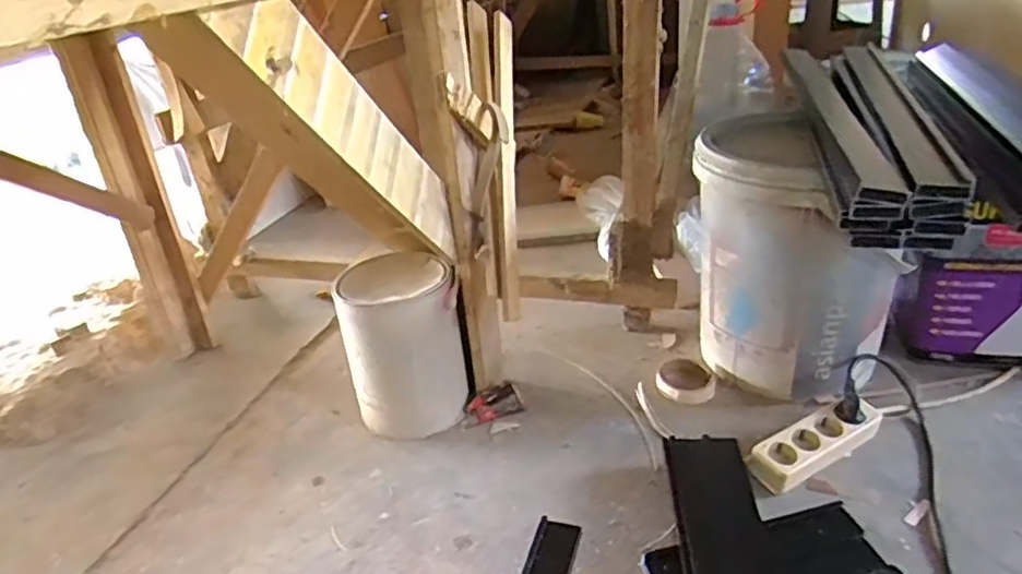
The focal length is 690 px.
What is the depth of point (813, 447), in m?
0.91
